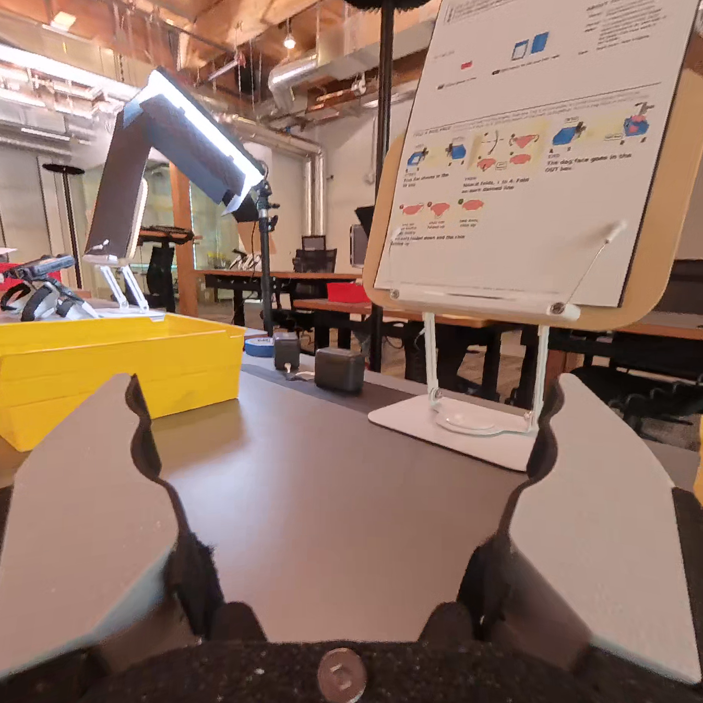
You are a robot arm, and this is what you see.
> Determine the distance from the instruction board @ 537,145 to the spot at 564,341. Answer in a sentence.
Taking depth into account, the instruction board @ 537,145 and the spot at 564,341 are 133.5 centimeters apart.
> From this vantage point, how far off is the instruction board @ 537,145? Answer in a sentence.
The distance between the lens and the instruction board @ 537,145 is 46.1 centimeters.
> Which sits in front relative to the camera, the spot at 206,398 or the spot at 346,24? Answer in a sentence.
When the spot at 206,398 and the spot at 346,24 are compared by distance to the camera, the closer is the spot at 206,398.
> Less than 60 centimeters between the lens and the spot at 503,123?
Yes
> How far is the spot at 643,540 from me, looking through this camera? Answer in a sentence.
Along the camera's viewing axis, the spot at 643,540 is 6.9 centimeters out.
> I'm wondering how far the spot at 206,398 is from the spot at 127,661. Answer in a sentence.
distance from the spot at 127,661 to the spot at 206,398 is roughly 53.4 centimeters
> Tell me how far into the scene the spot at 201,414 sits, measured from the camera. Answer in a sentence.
Along the camera's viewing axis, the spot at 201,414 is 54.1 centimeters out.
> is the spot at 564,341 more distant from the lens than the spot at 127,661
Yes
